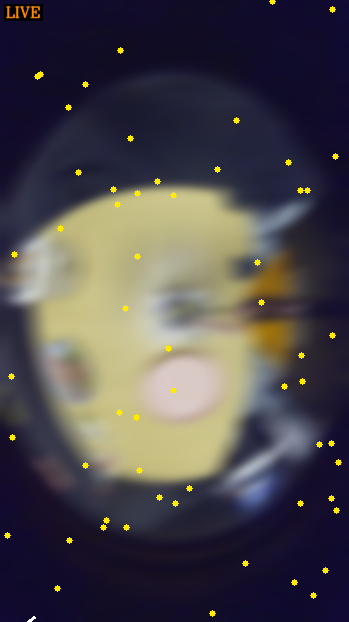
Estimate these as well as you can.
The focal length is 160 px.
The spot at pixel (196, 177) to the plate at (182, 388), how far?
Around 0.621 m, point to point.
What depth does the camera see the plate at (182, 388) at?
About 0.337 m.
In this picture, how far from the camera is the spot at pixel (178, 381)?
About 0.334 m from the camera.
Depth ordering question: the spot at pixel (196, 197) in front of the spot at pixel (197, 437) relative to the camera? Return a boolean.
True
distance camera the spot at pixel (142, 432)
It's roughly 0.347 m from the lens.
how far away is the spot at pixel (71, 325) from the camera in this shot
Roughly 0.314 m from the viewpoint.
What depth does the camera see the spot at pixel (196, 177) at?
0.379 m.
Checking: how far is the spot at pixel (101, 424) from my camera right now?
Estimated at 0.335 m.
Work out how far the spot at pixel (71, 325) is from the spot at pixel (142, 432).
The distance is about 0.387 m.
